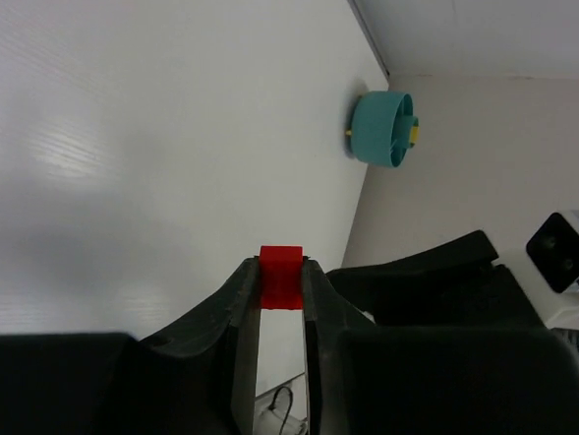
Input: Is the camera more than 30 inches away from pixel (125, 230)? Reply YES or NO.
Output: NO
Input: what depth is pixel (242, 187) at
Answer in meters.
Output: Roughly 0.504 meters.
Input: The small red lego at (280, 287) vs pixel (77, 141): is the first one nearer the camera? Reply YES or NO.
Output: YES
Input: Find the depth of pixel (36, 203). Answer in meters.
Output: Maybe 0.288 meters.
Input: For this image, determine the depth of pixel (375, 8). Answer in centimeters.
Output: It's about 73.2 centimeters away.
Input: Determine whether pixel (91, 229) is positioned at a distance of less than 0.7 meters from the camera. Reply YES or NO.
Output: YES
